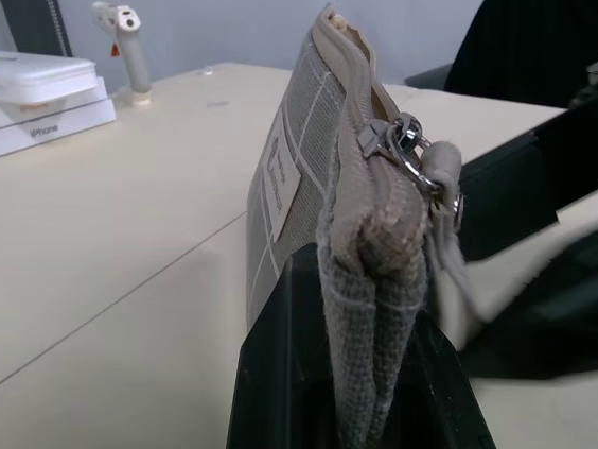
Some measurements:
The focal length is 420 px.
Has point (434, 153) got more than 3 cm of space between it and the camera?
yes

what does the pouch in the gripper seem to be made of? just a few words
woven fabric

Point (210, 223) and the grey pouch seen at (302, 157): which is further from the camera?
point (210, 223)

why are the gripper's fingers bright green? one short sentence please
the gripper's fingers are actually black, not green.

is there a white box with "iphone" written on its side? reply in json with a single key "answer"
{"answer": "yes"}

